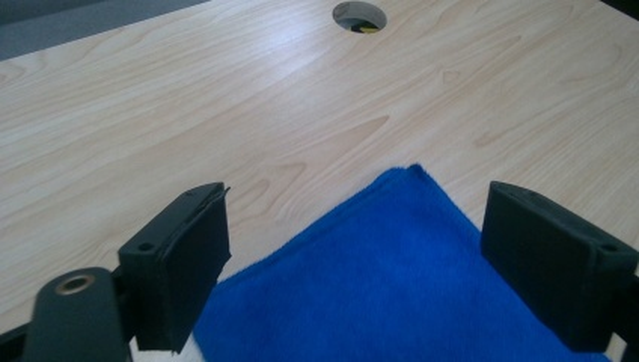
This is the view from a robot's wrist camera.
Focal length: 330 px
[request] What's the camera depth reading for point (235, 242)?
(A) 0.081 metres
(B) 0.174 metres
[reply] B
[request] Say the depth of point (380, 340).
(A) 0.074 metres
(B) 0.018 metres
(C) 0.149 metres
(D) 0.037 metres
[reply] C
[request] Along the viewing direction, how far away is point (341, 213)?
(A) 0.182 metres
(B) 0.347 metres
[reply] A
